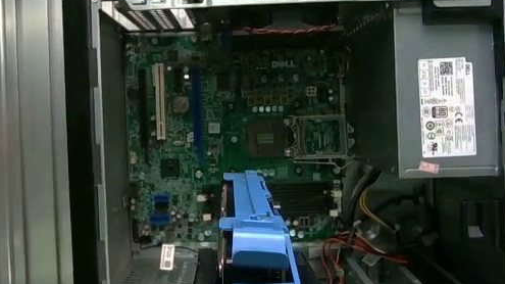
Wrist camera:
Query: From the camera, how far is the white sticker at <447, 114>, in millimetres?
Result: ~315 mm
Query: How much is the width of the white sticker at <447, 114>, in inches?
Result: ~1.6 in
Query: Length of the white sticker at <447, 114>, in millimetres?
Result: ~78 mm
